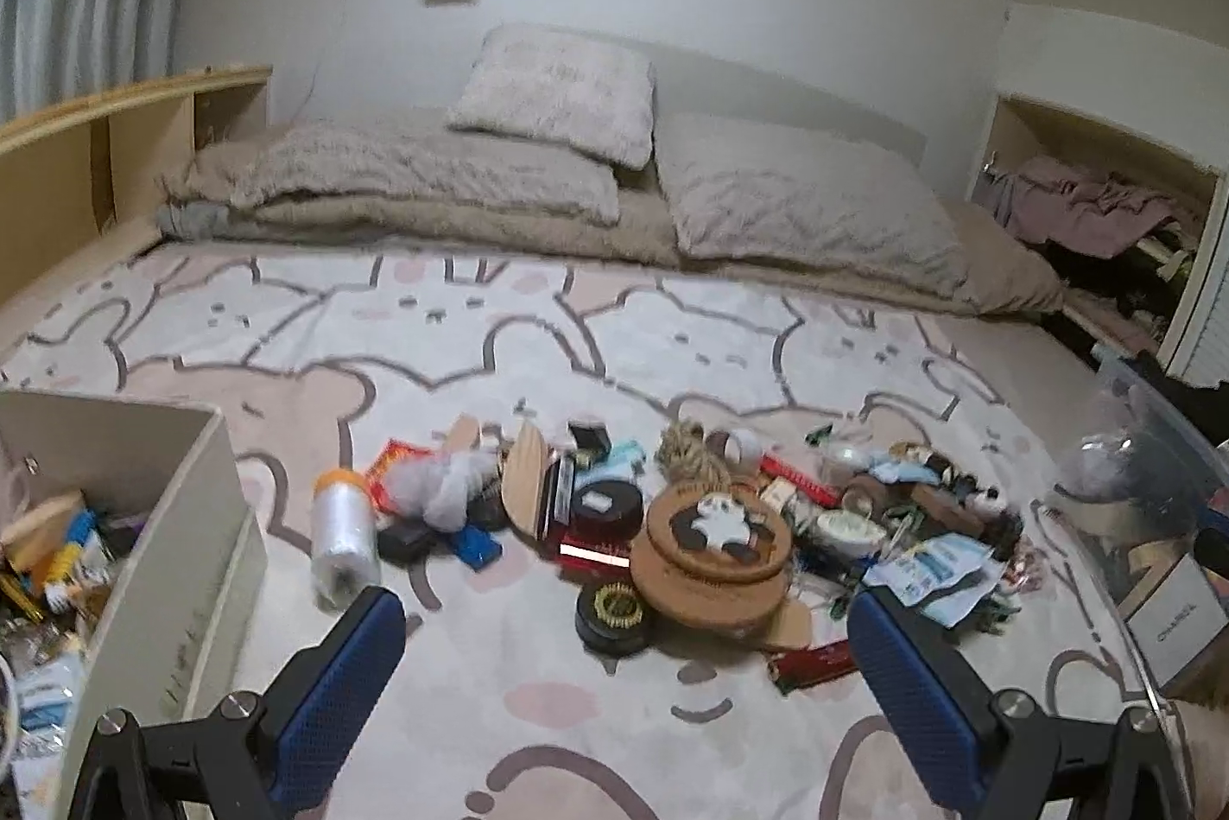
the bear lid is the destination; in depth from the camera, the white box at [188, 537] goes farther
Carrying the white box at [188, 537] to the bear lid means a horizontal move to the right in the frame.
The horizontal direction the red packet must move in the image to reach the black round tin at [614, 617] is left.
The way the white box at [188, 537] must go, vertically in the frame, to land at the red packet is down.
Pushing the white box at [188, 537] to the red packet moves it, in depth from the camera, farther
